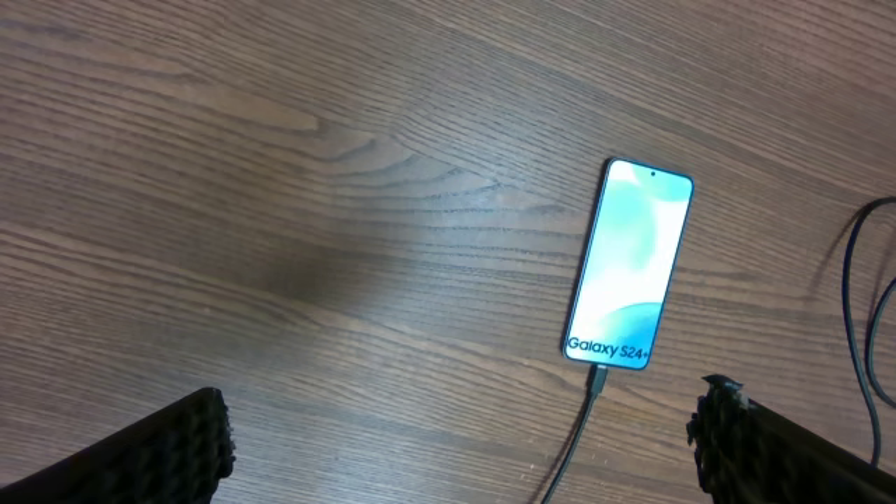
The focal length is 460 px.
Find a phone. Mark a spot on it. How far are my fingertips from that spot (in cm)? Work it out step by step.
Where the fingertips would meet: pixel (444, 414), depth ≈ 9.5 cm
Phone: pixel (633, 245), depth ≈ 34.3 cm
Forward = object depth − fingertip depth = 34.3 − 9.5 = 24.8 cm
Right of the fingertips ≈ 14.1 cm
Down from the fingertips ≈ -3.9 cm
Total distance = √(forward² + right² + down²) = √(24.8² + 14.1² + (-3.9)²) = 28.8 cm
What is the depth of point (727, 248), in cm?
37.3
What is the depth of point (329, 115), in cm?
30.5
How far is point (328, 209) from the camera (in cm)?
31.2
